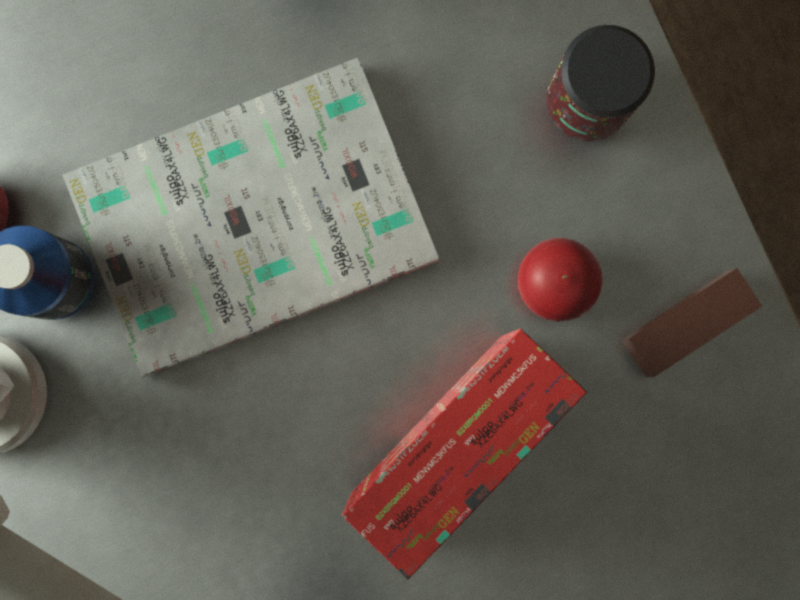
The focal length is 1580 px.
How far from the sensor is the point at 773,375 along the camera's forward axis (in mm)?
1217

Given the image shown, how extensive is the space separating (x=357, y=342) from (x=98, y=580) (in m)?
0.270

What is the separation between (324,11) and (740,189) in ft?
3.090

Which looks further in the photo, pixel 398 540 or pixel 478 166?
pixel 478 166

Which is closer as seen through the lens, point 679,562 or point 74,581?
point 74,581

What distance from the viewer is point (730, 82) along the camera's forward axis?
1.860 meters

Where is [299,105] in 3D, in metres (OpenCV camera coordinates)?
(-0.076, -0.148, 1.198)

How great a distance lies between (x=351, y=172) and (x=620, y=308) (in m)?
0.233

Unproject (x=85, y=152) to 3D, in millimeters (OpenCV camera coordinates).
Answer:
(-245, -115, 1227)

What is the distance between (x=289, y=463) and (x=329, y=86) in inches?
11.44

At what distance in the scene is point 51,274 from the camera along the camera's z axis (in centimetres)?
111.2

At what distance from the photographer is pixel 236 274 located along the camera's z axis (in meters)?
1.192

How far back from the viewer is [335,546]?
1212mm

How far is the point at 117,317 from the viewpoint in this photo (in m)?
1.220

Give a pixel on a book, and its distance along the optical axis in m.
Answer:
[250, 218], 1.194 m

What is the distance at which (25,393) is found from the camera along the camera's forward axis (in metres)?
1.183

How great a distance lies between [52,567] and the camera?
801 mm

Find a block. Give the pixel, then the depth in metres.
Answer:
[691,323], 1.179 metres

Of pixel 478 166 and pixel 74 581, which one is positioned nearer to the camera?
pixel 74 581
